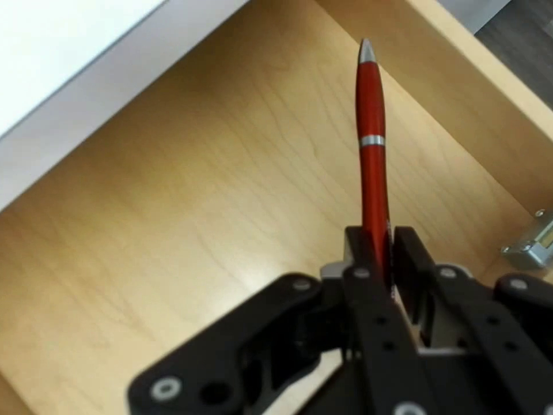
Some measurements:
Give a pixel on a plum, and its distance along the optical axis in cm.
I don't see the plum anywhere in the frame.
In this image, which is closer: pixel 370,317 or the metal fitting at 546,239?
Pixel 370,317
